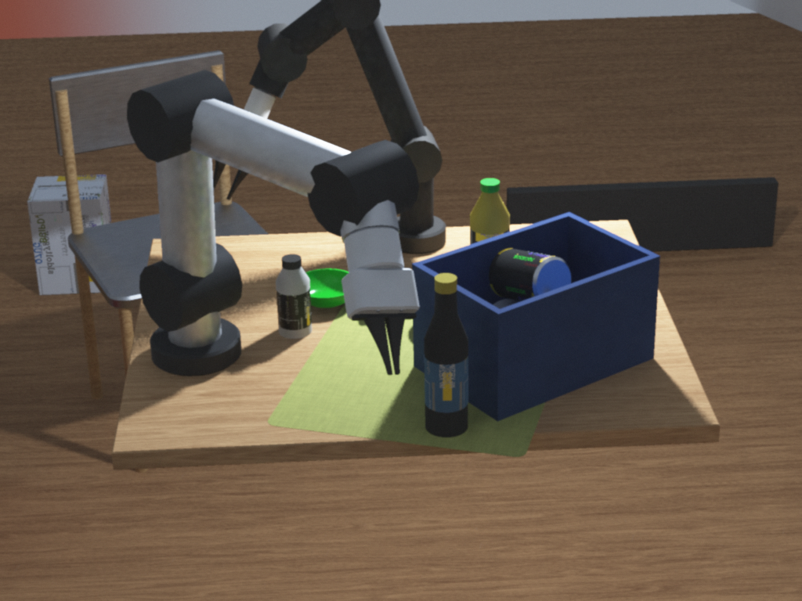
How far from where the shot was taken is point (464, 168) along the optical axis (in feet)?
17.805

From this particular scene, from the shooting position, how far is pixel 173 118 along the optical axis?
2206mm

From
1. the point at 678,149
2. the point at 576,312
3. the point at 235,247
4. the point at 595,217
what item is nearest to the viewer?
the point at 576,312

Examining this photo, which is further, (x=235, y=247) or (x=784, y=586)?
(x=784, y=586)

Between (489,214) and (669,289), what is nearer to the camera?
(489,214)

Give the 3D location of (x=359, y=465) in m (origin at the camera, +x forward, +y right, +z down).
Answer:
(3.804, -0.098, 0.388)

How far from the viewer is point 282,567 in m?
3.450

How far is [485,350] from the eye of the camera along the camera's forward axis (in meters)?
2.244

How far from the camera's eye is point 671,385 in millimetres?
2353

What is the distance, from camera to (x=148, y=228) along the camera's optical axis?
3.912m

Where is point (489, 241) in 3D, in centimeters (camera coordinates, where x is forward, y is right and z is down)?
(240.3, 13.2, -8.8)

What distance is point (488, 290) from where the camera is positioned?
2437 mm

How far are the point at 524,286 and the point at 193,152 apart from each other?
0.510m

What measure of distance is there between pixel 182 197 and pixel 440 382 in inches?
17.92

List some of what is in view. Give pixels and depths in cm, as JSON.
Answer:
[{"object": "can", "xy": [526, 274], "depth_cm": 233.5}]

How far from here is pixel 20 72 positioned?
6.404m

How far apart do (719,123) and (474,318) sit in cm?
372.4

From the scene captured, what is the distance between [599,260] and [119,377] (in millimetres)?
2047
